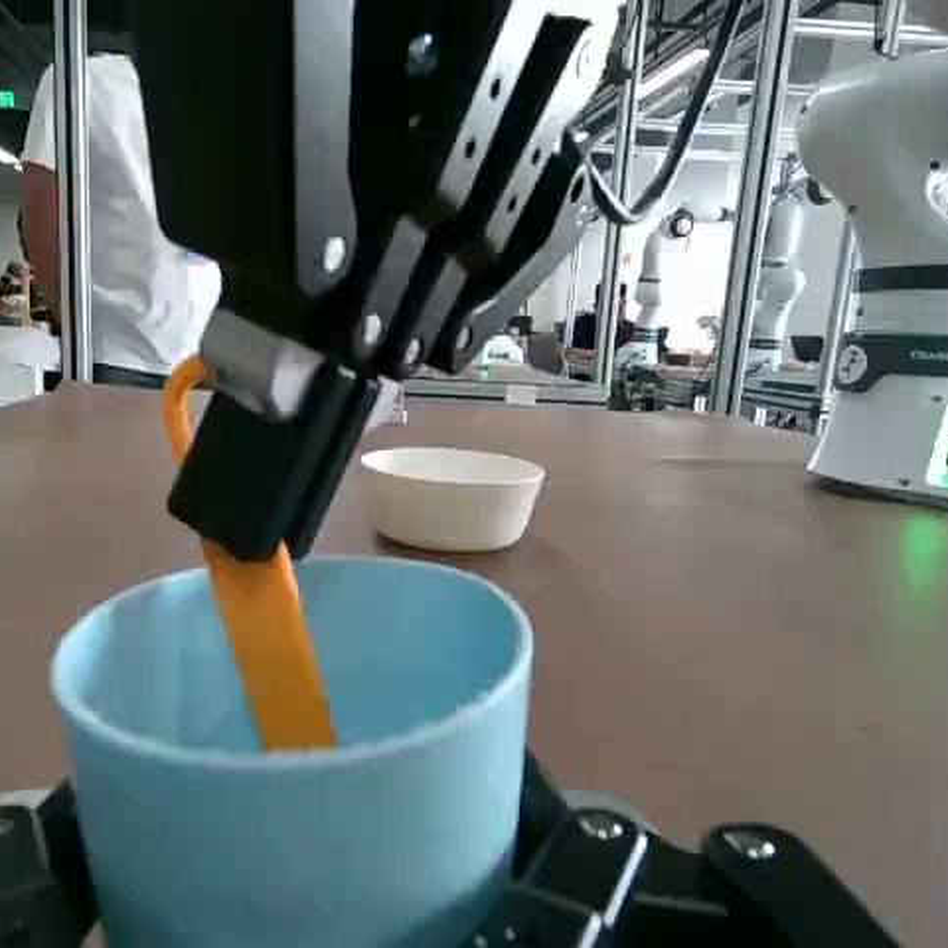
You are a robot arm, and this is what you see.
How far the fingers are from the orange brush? 1.2 inches
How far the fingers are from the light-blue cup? 2.9 inches
